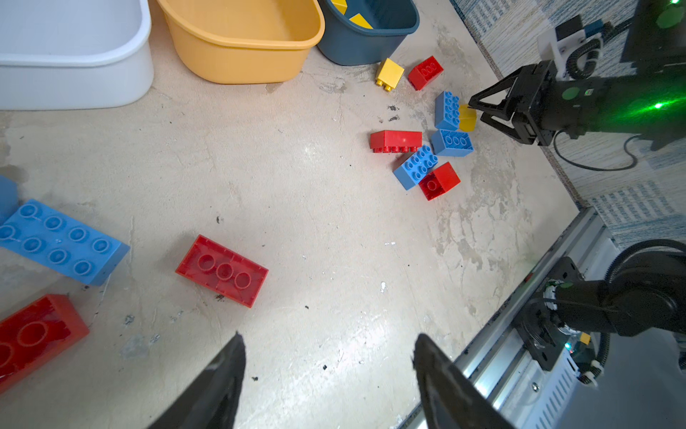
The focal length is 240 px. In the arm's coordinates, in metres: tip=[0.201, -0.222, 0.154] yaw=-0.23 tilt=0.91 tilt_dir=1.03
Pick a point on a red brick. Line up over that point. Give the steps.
Red brick: at (222, 271)
Where the gripper would land: (269, 327)
Offset right in the image ≈ -0.045 m
Offset up in the image ≈ 0.042 m
Image right, in the arm's axes = (cos(yaw), sin(yaw)) = (cos(-0.23), sin(-0.23)) = (0.974, -0.228)
Image up, in the arm's axes = (-sin(yaw), cos(yaw)) = (0.228, 0.974)
Move = offset right · image right + offset up · image up = -0.045 · (0.974, -0.228) + 0.042 · (0.228, 0.974) = (-0.034, 0.051) m
New position = tip + move = (0.201, -0.222) + (-0.034, 0.051) = (0.167, -0.171) m
Length of the move = √((-0.034)² + 0.051²) = 0.061 m
Lined up before the move (within 0.02 m)? 0.061 ≥ 0.02, so no
